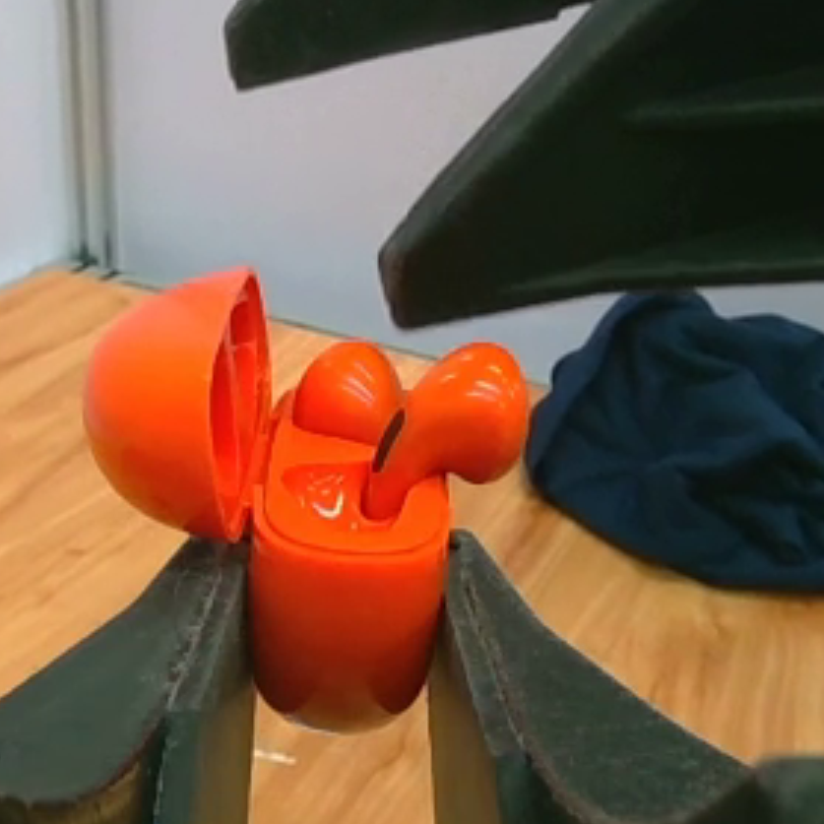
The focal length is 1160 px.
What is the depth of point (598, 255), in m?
0.146
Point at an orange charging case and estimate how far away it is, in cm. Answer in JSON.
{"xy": [190, 435], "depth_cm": 10.9}
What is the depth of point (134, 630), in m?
0.103
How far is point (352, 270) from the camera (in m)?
0.901
